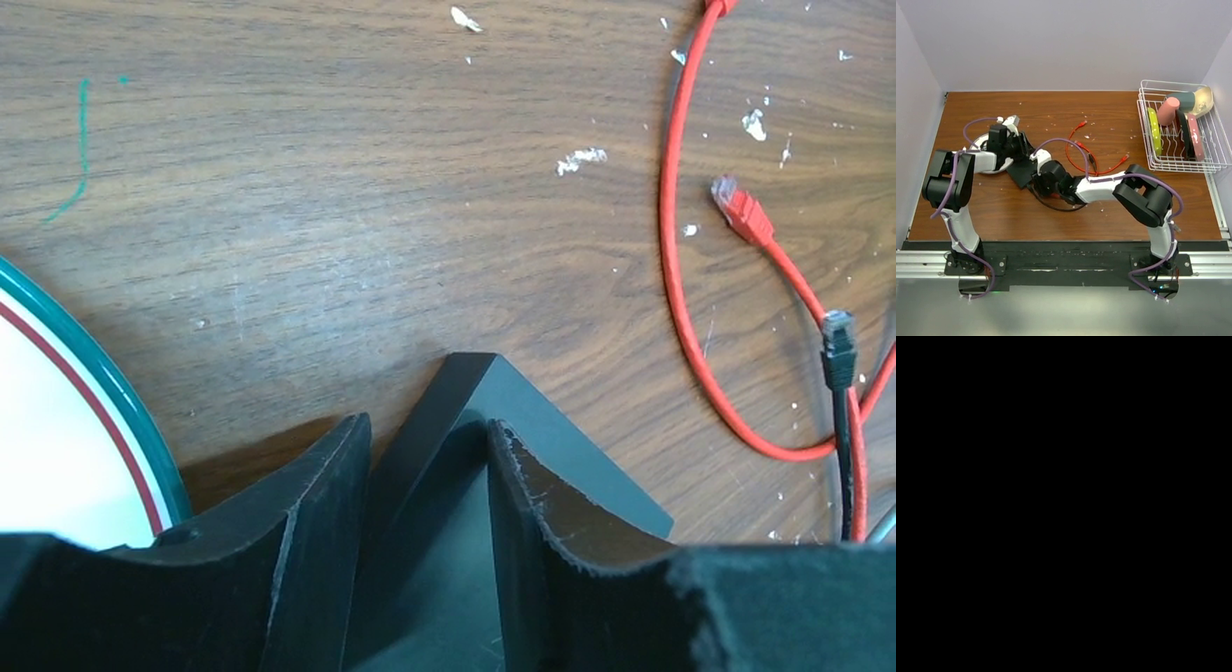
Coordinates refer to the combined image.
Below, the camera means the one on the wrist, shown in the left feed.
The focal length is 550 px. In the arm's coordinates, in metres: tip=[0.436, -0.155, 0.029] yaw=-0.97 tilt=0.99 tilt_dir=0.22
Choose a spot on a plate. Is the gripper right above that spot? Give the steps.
Plate: pixel (56, 421)
Where the gripper would land: (425, 430)
Error right in the picture ≈ -0.083 m
Error up in the picture ≈ 0.007 m
Picture right, in the arm's axes = (cos(yaw), sin(yaw)) = (cos(-0.97), sin(-0.97)) = (0.565, -0.825)
Picture up, in the arm's axes = (-sin(yaw), cos(yaw)) = (0.825, 0.565)
Move = error right × picture right + error up × picture up = -0.083 × (0.565, -0.825) + 0.007 × (0.825, 0.565) = (-0.041, 0.072) m
New position = tip + move = (0.436, -0.155) + (-0.041, 0.072) = (0.395, -0.083) m
Length of the move = √((-0.041)² + 0.072²) = 0.083 m
Lined up (within 0.02 m)? 0.083 ≥ 0.02, so no
